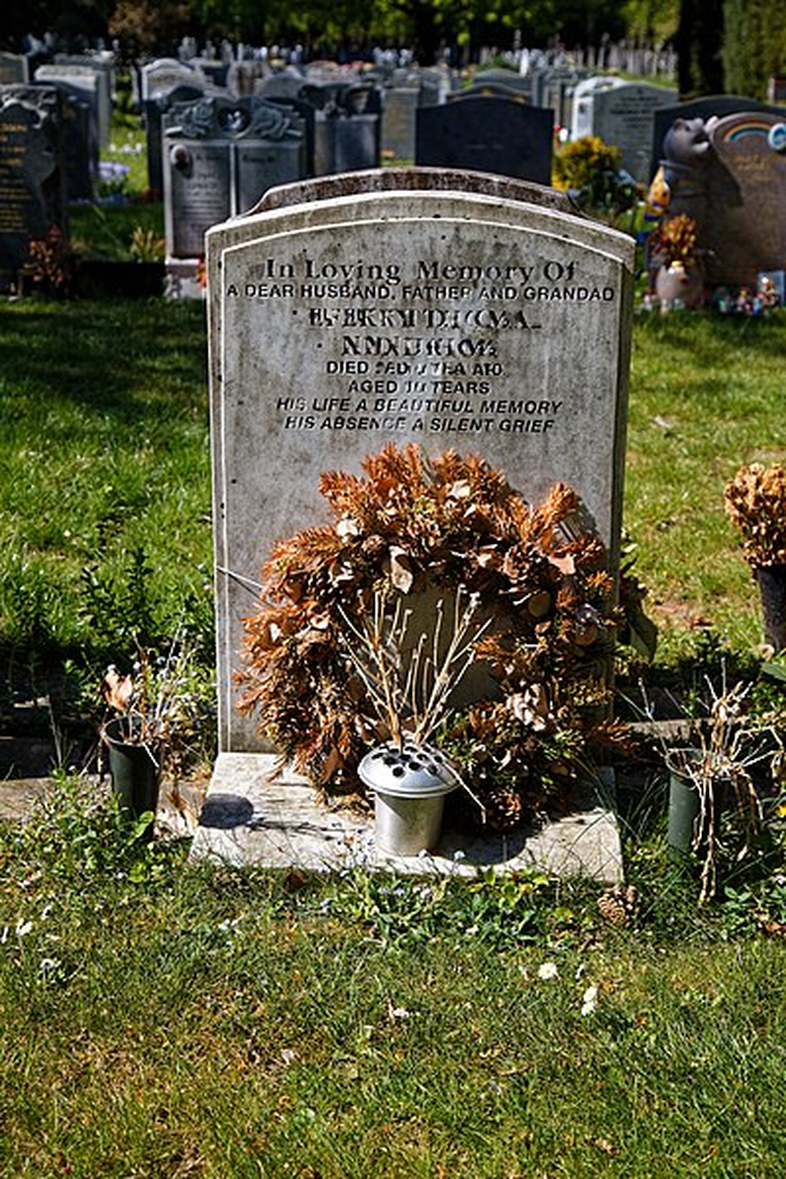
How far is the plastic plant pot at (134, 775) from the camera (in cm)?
432.8
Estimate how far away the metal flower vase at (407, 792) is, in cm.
419.9
